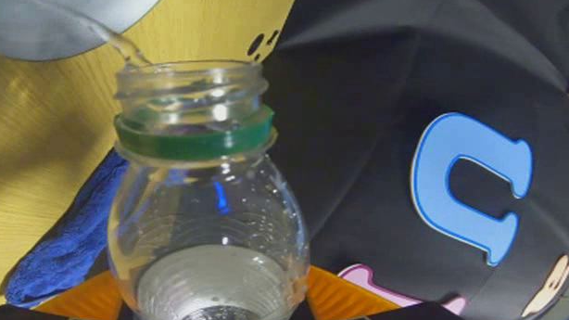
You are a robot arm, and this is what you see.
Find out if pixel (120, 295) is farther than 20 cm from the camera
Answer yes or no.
no
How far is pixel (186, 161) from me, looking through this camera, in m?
0.067 m
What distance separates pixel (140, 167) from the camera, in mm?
72 mm
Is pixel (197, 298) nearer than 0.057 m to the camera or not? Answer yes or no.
no
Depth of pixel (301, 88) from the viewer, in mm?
508 mm
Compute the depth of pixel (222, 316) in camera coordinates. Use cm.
7.7 cm
